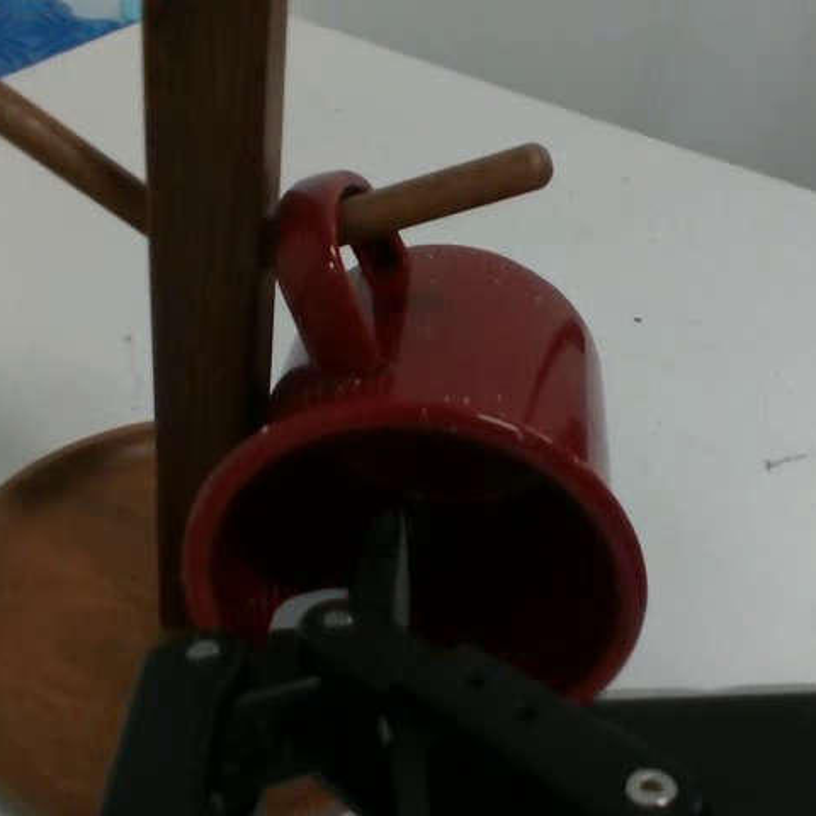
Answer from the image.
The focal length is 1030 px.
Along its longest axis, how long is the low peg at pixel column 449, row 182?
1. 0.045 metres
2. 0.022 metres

1. 0.045 metres

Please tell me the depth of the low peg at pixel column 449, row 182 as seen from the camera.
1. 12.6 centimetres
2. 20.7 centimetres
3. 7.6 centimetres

2. 20.7 centimetres

